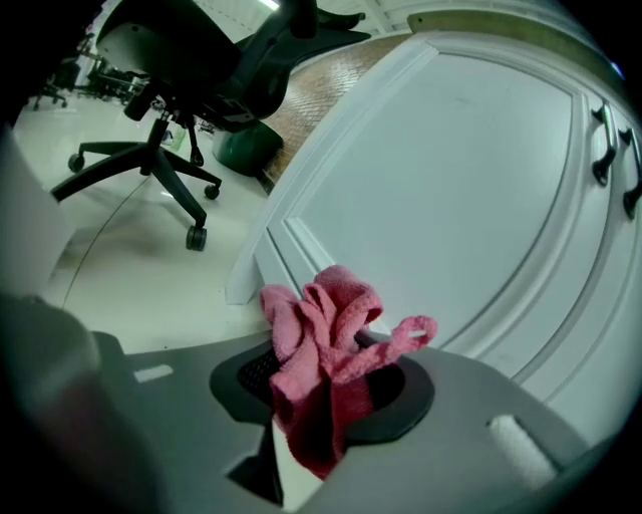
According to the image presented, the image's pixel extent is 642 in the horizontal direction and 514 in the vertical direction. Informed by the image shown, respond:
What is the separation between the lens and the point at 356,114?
0.15 metres

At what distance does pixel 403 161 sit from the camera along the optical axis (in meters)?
0.11

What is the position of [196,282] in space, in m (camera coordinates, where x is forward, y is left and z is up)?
(0.280, 0.286, -0.068)

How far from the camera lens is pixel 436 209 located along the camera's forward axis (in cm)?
9.1

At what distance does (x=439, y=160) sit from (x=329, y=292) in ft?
0.44

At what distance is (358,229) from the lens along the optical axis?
13.0cm

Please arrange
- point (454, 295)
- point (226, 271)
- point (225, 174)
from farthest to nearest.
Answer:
point (225, 174)
point (226, 271)
point (454, 295)

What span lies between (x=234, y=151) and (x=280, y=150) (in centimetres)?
47.3

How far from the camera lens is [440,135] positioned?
9.0cm

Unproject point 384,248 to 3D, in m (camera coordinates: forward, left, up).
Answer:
(0.112, -0.048, 0.003)

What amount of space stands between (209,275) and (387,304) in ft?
1.28

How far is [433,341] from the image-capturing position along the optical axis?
0.08 m

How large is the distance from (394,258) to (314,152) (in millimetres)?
175

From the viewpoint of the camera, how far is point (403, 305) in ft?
0.31

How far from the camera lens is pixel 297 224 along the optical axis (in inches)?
7.15

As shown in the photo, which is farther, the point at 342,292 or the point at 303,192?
the point at 303,192

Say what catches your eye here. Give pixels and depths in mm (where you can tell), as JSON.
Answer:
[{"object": "door panel", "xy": [452, 181], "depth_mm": 84}, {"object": "cloth", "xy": [324, 337]}]

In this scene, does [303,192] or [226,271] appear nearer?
[303,192]
